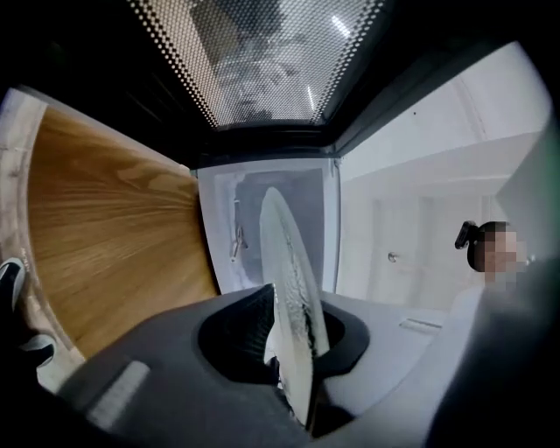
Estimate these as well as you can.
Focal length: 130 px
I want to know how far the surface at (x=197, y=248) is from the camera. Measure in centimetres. 19.3
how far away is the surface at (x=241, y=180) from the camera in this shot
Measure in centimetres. 18.4
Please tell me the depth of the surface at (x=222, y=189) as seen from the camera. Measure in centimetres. 18.2
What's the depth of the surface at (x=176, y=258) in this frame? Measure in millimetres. 142
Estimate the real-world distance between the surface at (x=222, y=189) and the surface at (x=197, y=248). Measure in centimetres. 10.5
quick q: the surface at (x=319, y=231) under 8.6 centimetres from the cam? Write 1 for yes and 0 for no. 0
